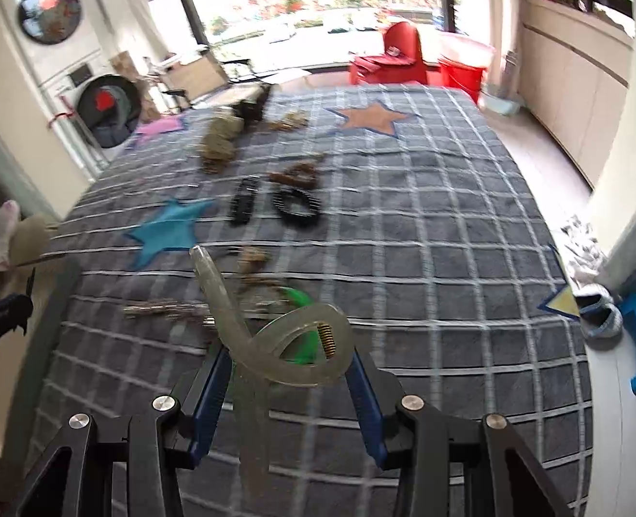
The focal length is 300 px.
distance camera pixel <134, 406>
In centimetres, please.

approximately 19.5 cm

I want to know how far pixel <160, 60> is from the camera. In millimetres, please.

approximately 1540 mm

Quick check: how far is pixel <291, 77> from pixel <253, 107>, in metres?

approximately 1.504 m

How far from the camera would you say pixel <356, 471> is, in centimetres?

approximately 15.5 cm

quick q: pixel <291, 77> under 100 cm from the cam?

no

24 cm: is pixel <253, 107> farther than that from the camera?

yes

